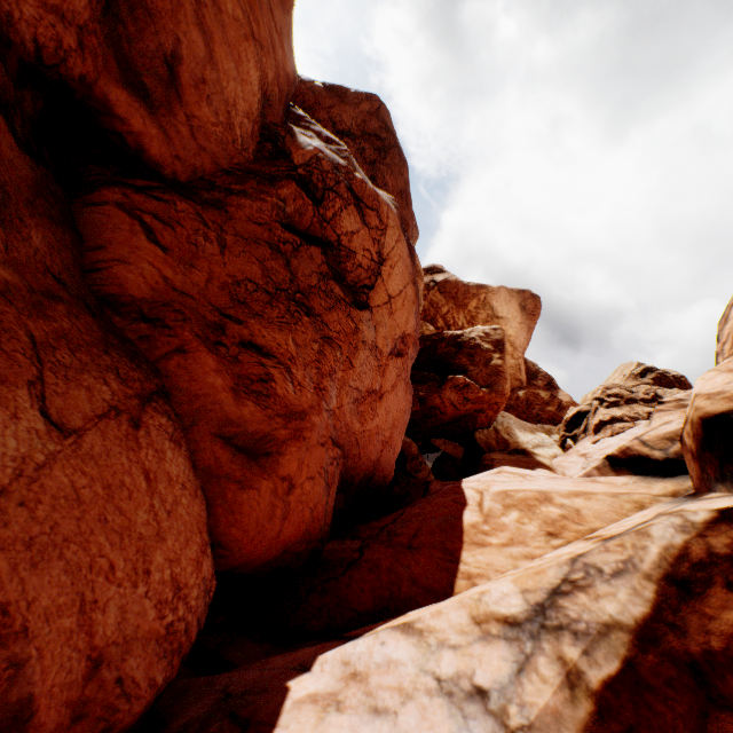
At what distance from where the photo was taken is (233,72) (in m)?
11.6

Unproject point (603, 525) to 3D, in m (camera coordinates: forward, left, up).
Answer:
(9.27, -5.98, -4.01)

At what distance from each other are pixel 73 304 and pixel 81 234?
254 centimetres

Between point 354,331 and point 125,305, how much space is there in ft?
24.3

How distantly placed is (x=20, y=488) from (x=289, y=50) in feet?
63.3

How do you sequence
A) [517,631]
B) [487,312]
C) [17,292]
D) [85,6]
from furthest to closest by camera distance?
[487,312] → [85,6] → [17,292] → [517,631]

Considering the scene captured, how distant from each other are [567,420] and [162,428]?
127ft

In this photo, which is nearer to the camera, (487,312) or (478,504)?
(478,504)

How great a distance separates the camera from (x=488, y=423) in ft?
122

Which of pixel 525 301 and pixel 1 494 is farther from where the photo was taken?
pixel 525 301

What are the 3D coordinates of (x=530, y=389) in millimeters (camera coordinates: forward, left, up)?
(48688, -21833, -3119)

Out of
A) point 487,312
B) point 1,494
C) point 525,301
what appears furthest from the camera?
point 525,301

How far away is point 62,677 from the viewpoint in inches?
151

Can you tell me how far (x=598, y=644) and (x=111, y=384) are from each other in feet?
25.0

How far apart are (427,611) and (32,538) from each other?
5.72 metres

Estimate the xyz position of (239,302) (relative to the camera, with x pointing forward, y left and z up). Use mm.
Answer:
(9328, 3221, 1618)

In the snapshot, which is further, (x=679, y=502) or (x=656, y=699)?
(x=679, y=502)

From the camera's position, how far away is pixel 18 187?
6555 millimetres

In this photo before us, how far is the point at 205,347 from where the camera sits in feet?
23.5

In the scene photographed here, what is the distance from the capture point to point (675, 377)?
40844mm

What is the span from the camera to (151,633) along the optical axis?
16.0 feet

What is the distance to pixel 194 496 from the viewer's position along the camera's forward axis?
638 centimetres

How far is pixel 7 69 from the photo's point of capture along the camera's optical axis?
719 cm
